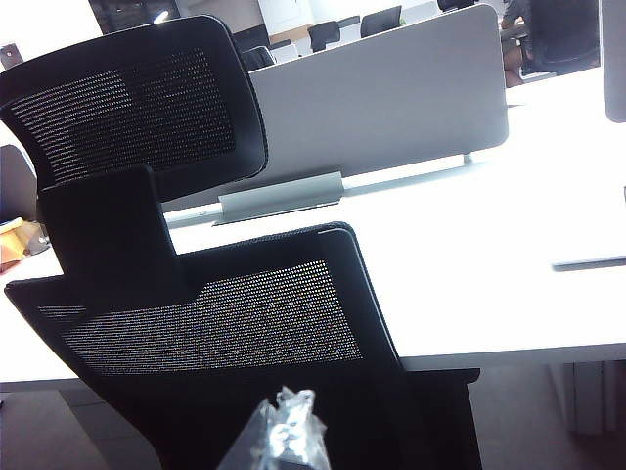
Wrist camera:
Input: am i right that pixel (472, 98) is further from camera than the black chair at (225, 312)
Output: yes
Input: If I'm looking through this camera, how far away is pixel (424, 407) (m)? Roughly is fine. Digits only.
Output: 0.63
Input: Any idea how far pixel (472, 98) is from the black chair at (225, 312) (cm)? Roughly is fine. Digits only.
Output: 84
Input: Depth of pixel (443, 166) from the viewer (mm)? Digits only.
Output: 1145
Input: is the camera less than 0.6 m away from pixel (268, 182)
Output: no
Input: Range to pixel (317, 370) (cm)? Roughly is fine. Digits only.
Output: 54
